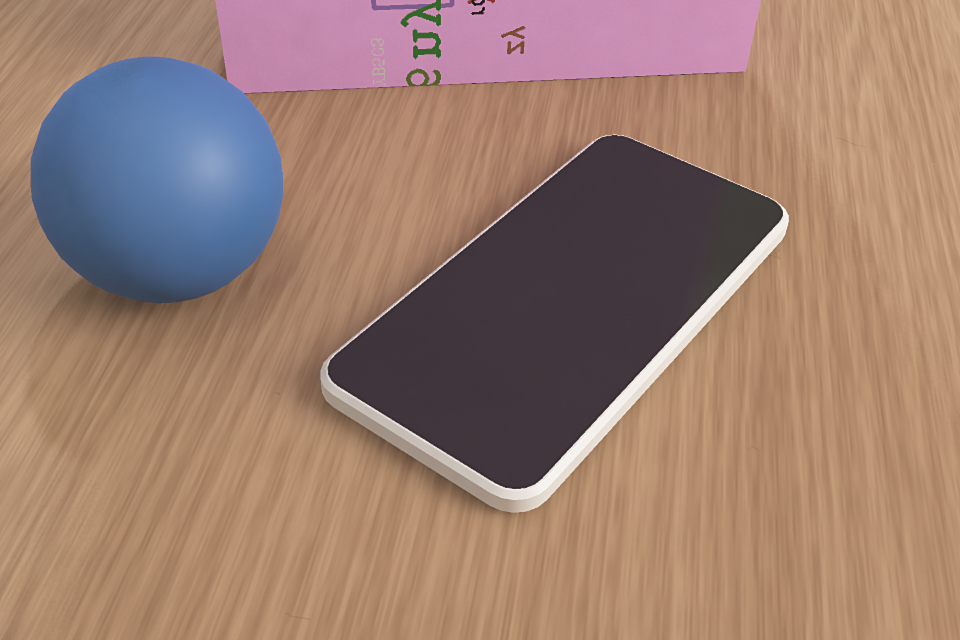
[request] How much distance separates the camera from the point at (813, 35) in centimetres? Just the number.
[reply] 44.5
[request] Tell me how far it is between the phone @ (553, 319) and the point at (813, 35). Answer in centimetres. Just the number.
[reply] 20.4
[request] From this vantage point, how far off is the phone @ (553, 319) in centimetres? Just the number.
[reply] 31.3
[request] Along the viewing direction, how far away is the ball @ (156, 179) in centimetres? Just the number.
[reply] 28.1
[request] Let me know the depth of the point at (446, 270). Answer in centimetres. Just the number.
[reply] 32.7
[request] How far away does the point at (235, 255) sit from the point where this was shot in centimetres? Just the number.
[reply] 30.2
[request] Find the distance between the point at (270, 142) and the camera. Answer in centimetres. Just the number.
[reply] 30.7
